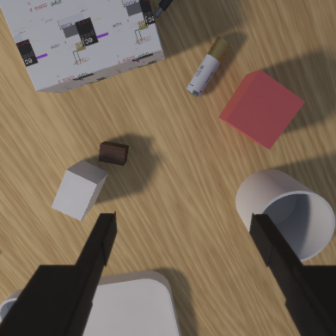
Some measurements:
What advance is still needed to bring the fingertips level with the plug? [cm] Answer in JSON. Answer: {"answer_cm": 21.6}
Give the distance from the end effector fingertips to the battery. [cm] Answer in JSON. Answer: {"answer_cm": 22.1}
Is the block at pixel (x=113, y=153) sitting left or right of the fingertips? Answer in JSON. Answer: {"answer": "left"}
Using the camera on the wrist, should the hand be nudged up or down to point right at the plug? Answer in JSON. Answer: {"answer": "up"}
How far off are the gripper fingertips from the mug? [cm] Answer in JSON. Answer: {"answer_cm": 26.9}
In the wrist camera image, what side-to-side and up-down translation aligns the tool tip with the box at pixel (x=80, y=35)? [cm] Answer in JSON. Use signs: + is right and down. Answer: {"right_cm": -9.0, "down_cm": -11.2}
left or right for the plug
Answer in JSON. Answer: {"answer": "left"}
